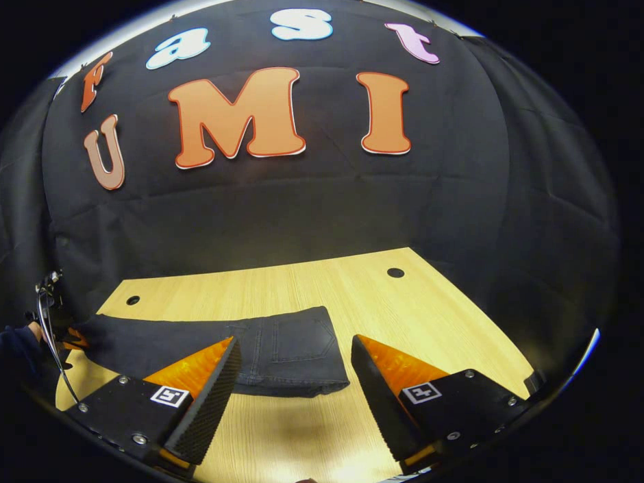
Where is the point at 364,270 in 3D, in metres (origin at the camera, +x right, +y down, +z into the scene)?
(0.130, 0.097, 0.647)

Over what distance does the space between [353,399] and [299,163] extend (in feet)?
2.03

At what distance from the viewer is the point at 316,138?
0.54 metres

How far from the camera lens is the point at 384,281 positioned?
585mm

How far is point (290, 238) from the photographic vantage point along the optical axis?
0.68 metres

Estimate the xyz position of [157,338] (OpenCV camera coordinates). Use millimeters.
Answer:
(-369, 253, 351)

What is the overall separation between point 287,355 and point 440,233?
701 millimetres

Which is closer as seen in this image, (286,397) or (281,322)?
(286,397)

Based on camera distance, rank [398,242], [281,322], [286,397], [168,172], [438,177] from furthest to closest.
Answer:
[398,242] → [438,177] → [168,172] → [281,322] → [286,397]

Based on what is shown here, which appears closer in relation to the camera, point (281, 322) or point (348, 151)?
point (281, 322)

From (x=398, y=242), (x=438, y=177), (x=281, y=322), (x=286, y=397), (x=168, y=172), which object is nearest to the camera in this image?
(x=286, y=397)

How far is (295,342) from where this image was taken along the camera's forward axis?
37.4cm

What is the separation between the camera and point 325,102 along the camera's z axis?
0.48 metres

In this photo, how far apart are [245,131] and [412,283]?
64.8 cm

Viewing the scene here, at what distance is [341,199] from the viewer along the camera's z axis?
63.7cm

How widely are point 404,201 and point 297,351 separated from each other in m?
0.58

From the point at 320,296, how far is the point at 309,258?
20.6cm

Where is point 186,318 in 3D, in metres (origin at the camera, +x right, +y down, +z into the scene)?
(-0.340, 0.226, 0.452)

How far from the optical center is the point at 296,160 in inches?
22.06

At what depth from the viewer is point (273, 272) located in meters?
0.67

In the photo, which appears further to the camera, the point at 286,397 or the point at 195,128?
the point at 195,128

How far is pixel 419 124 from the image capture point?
547mm

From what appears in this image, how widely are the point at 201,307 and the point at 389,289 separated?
1.665 feet
